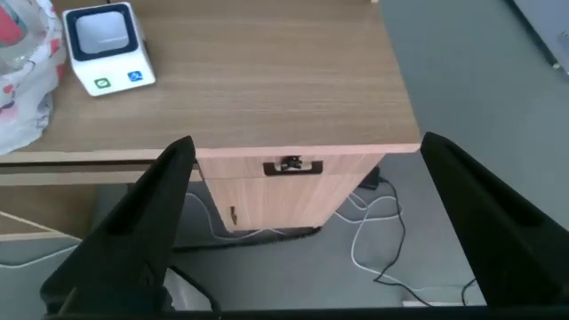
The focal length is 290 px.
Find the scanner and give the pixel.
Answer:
(101, 49)

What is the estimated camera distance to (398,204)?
0.352 m

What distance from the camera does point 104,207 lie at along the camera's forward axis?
0.378m

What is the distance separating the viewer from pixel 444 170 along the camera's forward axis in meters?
0.105

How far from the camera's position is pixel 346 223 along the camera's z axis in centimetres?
34.0

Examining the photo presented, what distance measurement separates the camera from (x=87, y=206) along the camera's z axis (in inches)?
14.25

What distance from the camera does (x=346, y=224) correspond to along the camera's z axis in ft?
1.116

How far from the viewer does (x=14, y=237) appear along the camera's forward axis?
0.335 meters
